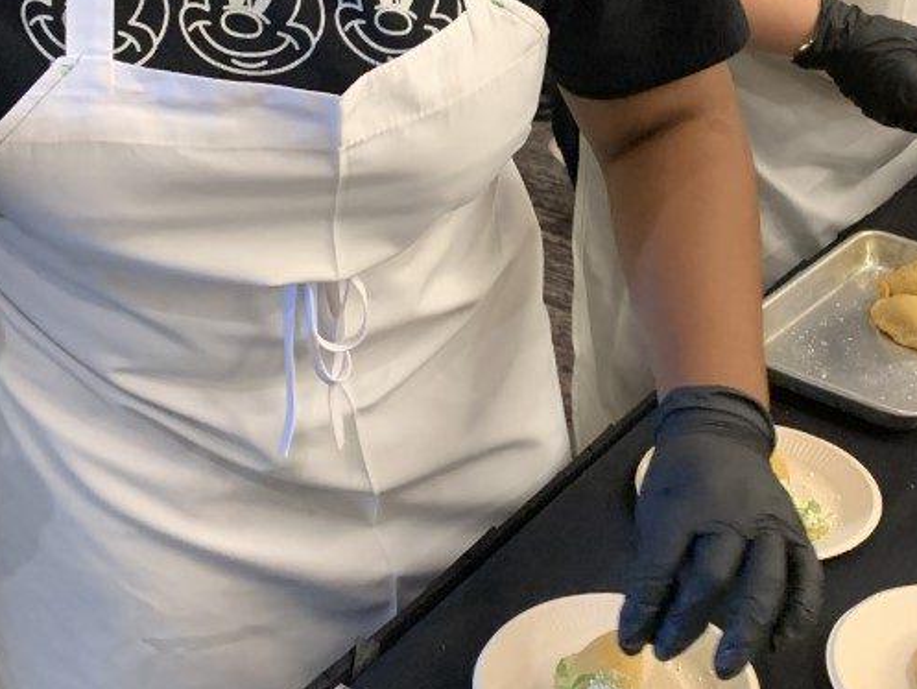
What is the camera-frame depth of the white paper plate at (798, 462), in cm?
117.9
